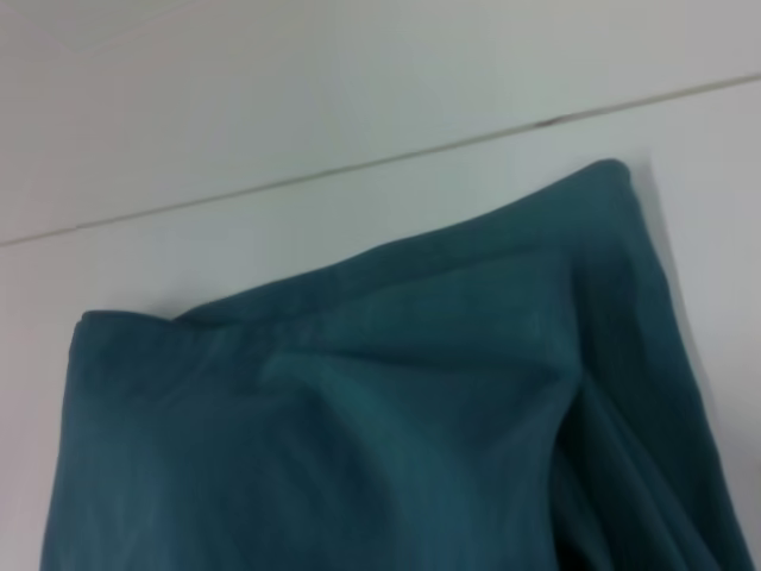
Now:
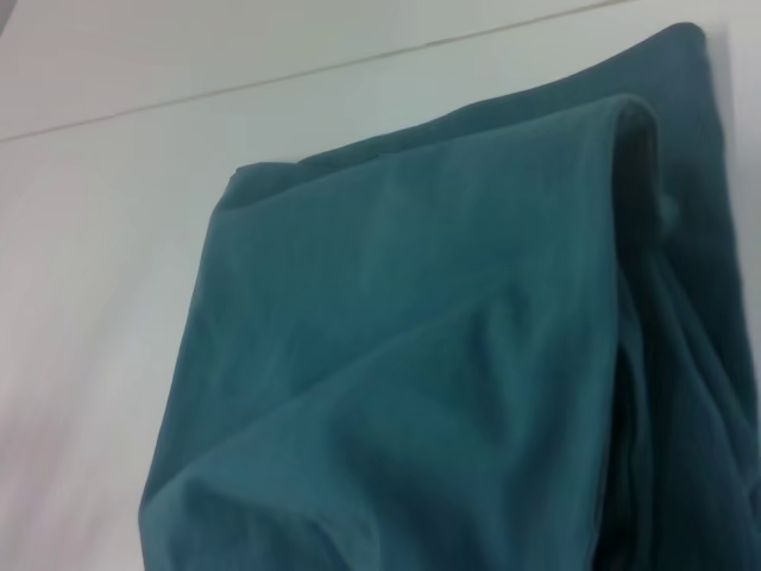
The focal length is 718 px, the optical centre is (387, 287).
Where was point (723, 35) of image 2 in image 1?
[646, 166]
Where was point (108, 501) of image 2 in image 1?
out of view
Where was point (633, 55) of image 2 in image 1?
[552, 192]
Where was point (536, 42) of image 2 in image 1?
[444, 176]
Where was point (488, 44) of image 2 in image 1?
[390, 177]
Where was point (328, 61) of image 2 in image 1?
[209, 194]
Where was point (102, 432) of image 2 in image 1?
out of view
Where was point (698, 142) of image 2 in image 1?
[640, 290]
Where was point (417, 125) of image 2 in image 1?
[322, 269]
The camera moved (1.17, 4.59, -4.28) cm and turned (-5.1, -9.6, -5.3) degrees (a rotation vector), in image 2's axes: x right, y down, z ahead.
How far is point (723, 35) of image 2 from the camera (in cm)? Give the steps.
Match in image 1: (646, 166)
Lens distortion: small
Without the rotation = (646, 166) rotated by (5.1, 9.6, 5.3) degrees = (813, 119)
Shift in x = 813 - 723 = 90 px
Pixels from centre = 813 - 387 = 426 px
Depth = (focal length · move right - pixels from centre · move ahead) / shift = (718 · 1.17 - 426 · (-4.28)) / 90 = (840.06 - (-1823.28)) / 90 = 2663.34 / 90 = 29.6 cm
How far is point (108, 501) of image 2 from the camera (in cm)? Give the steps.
Match in image 1: out of view, so can't triangulate
Depth by eye ≈ 38.5 cm
